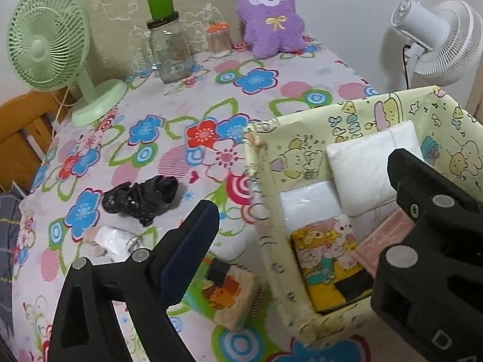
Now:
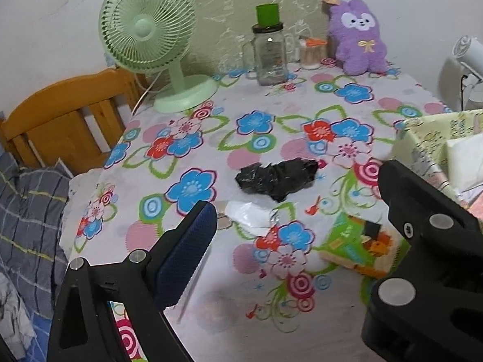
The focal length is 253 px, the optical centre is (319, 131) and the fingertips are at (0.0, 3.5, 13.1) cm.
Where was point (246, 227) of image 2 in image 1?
[115, 256]
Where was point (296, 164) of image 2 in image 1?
[151, 184]
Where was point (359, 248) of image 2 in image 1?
[199, 296]
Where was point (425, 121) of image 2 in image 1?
[282, 123]
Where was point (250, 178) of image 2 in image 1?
[108, 204]
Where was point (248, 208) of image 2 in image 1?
[113, 236]
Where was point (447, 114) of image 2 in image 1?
[325, 108]
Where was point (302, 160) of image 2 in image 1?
[160, 179]
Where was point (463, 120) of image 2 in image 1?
[353, 113]
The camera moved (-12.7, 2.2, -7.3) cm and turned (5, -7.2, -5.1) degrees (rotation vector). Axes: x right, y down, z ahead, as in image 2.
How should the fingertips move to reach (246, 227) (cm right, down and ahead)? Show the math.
Same point in image 1: (115, 256)
Lens distortion: too large to triangulate
Depth ≈ 26.6 cm
Right of the camera ≈ -8.4 cm
Down from the camera ≈ 11.0 cm
From the fingertips = (right, down, depth) - fingertips = (-8.4, 11.0, 26.6) - (0.0, 3.5, 13.1) = (-8.4, 7.5, 13.5) cm
Would the fingertips close on that exact spot? no
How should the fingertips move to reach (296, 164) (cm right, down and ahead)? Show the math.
Same point in image 1: (151, 184)
Lens distortion: too large to triangulate
Depth ≈ 31.1 cm
Right of the camera = (x - centre x) · depth / focal length = (296 - 319) · 31.1 / 253 = -2.8 cm
Down from the camera = (y - centre y) · depth / focal length = (164 - 131) · 31.1 / 253 = 4.1 cm
From the fingertips = (right, down, depth) - fingertips = (-2.8, 4.1, 31.1) - (0.0, 3.5, 13.1) = (-2.8, 0.6, 18.0) cm
Would the fingertips close on that exact spot? no
